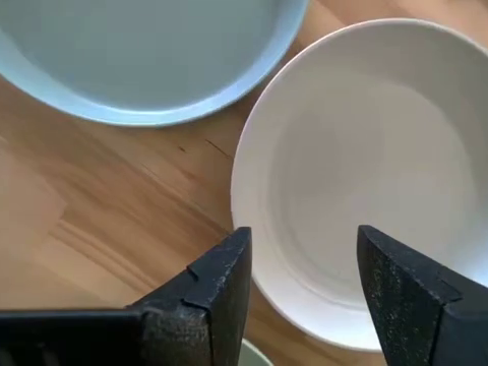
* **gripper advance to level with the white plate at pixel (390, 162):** 11.7 cm
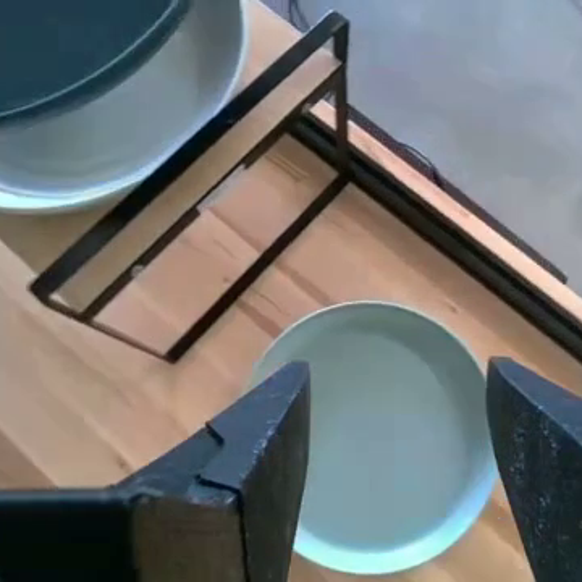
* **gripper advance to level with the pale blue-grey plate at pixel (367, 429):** 23.3 cm
